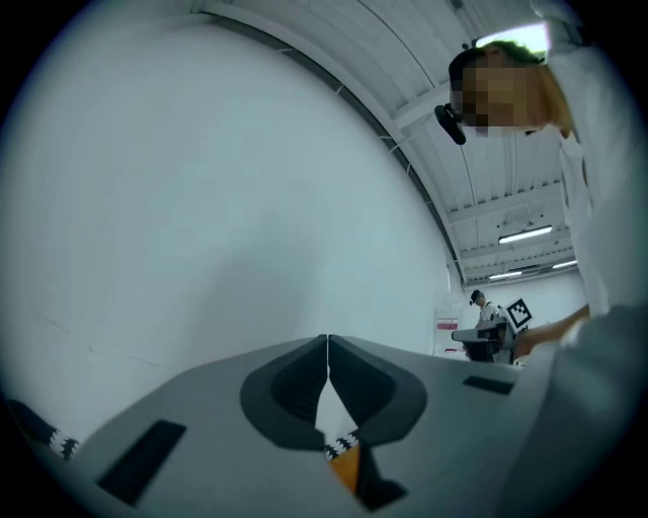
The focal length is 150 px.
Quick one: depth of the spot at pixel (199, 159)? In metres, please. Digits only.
0.289

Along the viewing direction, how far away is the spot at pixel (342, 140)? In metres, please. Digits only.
0.753

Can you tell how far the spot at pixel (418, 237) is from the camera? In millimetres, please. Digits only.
1277

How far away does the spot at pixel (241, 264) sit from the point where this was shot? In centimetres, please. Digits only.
33.2

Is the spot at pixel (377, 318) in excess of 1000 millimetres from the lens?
nope

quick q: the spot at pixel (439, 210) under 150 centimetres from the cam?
nope

